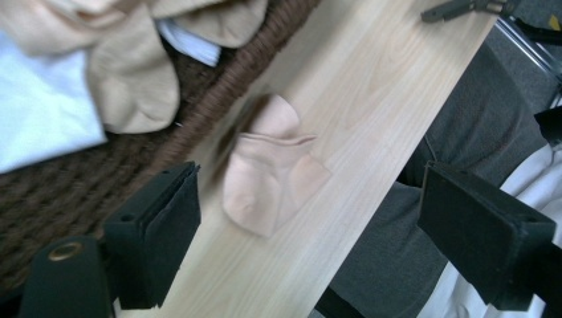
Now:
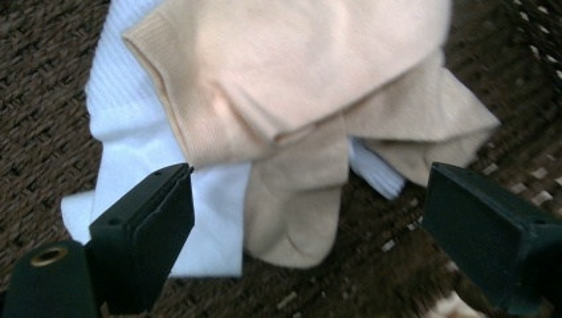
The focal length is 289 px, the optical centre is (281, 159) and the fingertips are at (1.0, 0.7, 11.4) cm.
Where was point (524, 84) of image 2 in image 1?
out of view
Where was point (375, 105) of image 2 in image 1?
out of view
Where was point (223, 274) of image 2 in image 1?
[90, 143]
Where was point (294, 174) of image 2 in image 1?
[123, 54]
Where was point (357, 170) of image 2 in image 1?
[180, 49]
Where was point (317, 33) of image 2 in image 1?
out of view
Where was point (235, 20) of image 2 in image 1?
out of view
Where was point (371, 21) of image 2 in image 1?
out of view
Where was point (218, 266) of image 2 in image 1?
[84, 137]
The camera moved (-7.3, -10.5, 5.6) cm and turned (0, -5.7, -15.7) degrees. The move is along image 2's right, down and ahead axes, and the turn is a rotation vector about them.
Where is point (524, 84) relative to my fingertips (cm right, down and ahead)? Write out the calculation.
Match in image 1: out of view, so can't triangulate
Depth by eye ≈ 18.6 cm
Right of the camera ≈ 15.8 cm
Down from the camera ≈ -4.9 cm
From the fingertips = (right, down, depth) − fingertips = (15.8, -4.9, 18.6) − (1.0, 0.7, 11.4) = (14.8, -5.6, 7.2) cm
If I closed now, would that point be between the fingertips? no
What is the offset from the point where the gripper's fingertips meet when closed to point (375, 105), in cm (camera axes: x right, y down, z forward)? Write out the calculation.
Match in image 1: out of view, so can't triangulate
Depth by eye ≈ 14.9 cm
Right of the camera = (x − centre x) × depth / focal length = (375 − 281) × 14.9 / 289 = 4.8 cm
Down from the camera = (y − centre y) × depth / focal length = (105 − 159) × 14.9 / 289 = -2.8 cm
From the fingertips = (right, down, depth) − fingertips = (4.8, -2.8, 14.9) − (1.0, 0.7, 11.4) = (3.8, -3.5, 3.5) cm
If I closed now, would that point be between the fingertips? no
